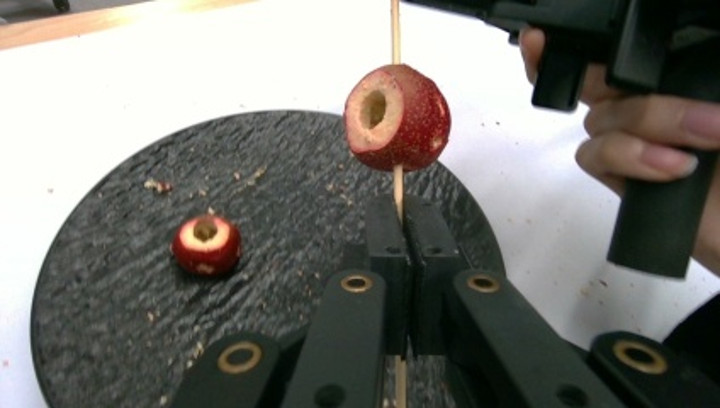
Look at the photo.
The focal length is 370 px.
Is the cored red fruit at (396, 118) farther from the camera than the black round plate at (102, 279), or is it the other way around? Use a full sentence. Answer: Of the cored red fruit at (396, 118) and the black round plate at (102, 279), the more remote from the camera is the black round plate.
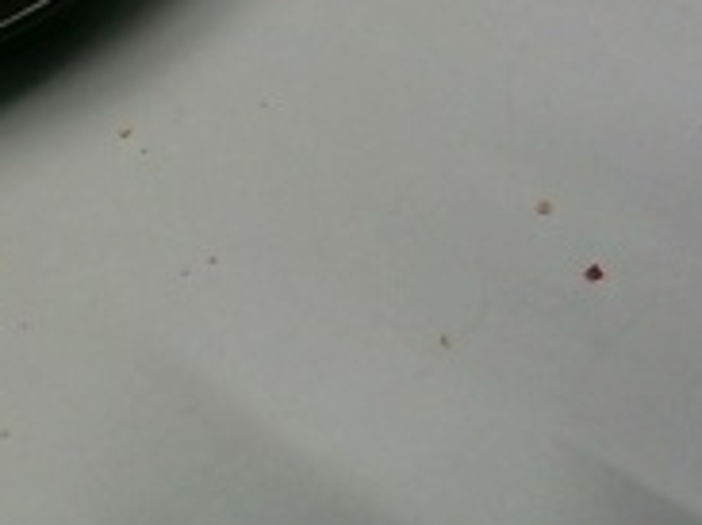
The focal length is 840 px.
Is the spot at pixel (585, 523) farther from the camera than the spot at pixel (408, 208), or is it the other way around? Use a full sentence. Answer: Of the spot at pixel (585, 523) and the spot at pixel (408, 208), the more remote from the camera is the spot at pixel (408, 208).
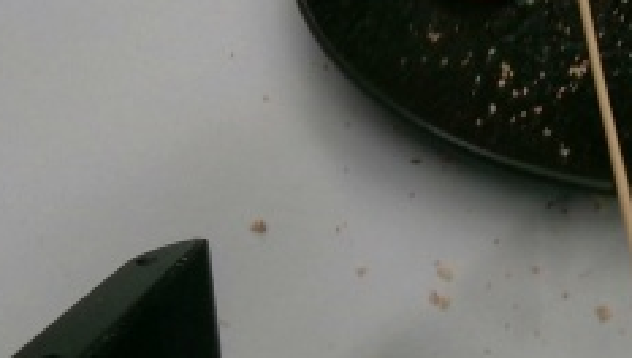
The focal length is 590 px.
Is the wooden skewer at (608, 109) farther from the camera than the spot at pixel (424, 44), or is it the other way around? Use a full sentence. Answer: Of the wooden skewer at (608, 109) and the spot at pixel (424, 44), the more remote from the camera is the spot at pixel (424, 44).
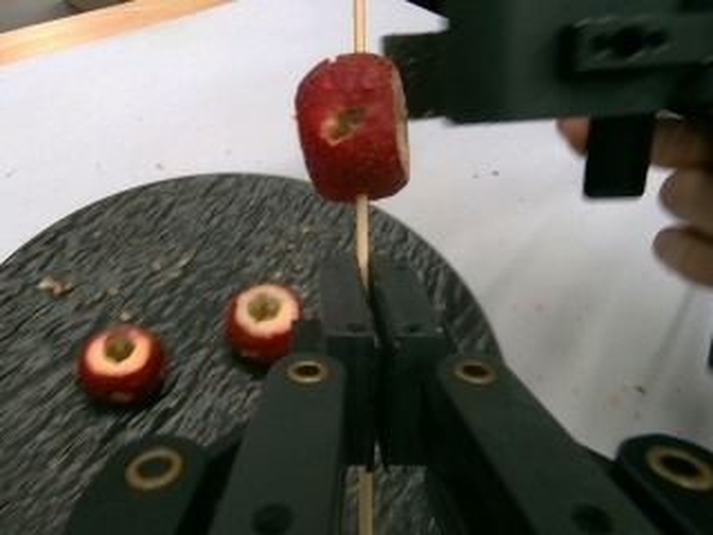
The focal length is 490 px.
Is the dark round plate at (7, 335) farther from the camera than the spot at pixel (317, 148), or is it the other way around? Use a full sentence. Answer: Of the dark round plate at (7, 335) and the spot at pixel (317, 148), the more remote from the camera is the dark round plate at (7, 335).
